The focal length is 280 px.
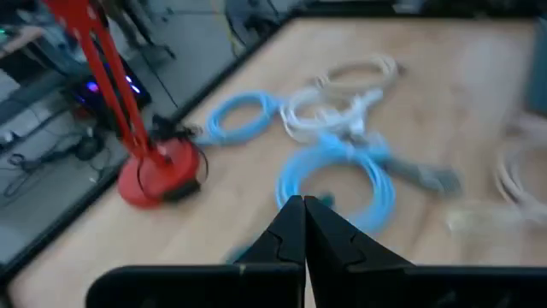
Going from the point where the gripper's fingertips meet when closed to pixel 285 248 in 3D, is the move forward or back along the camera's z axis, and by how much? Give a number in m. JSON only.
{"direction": "back", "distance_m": 0.044}

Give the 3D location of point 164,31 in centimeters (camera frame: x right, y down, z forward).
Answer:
(-148.7, -167.5, 367.5)

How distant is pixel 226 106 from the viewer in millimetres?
569

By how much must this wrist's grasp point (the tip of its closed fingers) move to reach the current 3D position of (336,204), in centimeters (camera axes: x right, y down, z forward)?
(7.0, 4.5, 25.6)

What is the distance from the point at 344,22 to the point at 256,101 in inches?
12.31

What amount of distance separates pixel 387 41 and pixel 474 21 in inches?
6.25

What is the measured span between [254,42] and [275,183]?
445mm

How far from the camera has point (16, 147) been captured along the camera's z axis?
8.636ft

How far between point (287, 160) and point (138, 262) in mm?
268

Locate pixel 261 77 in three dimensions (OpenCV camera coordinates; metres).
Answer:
(-0.031, -0.177, 0.619)

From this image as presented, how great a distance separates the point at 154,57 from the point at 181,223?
3304mm

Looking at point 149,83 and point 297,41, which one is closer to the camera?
point 297,41

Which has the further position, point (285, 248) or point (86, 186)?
point (86, 186)

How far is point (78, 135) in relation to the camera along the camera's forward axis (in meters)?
2.478

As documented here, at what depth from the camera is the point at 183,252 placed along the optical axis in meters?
0.388

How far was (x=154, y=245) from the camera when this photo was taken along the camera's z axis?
0.412 meters

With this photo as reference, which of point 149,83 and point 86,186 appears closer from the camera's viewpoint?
point 86,186

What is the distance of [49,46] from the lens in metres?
2.182

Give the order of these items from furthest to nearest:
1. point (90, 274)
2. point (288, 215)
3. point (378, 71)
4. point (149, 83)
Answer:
point (149, 83) → point (378, 71) → point (90, 274) → point (288, 215)

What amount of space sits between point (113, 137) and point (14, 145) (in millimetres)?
918

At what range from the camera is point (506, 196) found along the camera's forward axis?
1.011ft

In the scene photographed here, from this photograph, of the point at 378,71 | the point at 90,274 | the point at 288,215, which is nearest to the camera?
the point at 288,215

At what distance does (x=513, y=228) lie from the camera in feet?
0.940

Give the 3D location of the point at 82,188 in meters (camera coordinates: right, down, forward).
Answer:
(-1.408, 0.233, 1.998)

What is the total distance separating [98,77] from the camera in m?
0.336

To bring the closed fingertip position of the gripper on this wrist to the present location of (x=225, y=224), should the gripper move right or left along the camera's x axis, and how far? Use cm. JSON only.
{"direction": "left", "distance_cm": 8.3}

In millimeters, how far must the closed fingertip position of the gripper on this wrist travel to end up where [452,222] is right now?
279
